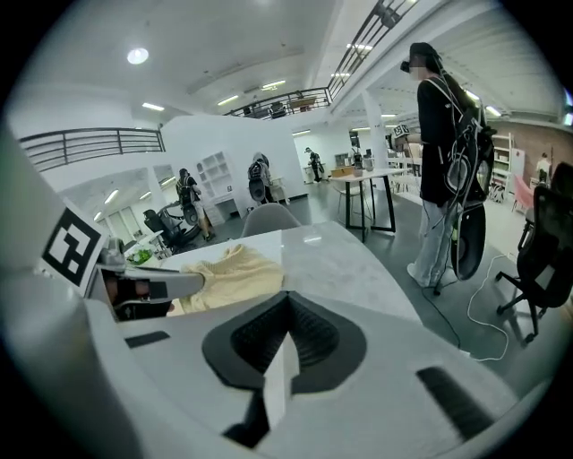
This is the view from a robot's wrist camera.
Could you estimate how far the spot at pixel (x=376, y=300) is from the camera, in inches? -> 9 in
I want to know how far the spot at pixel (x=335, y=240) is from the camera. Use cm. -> 44 cm
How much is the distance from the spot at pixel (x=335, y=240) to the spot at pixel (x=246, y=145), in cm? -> 385 cm
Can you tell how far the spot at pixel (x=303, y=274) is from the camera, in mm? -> 341 mm
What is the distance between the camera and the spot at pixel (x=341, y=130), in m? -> 4.91 m
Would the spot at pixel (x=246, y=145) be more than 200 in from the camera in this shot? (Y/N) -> N
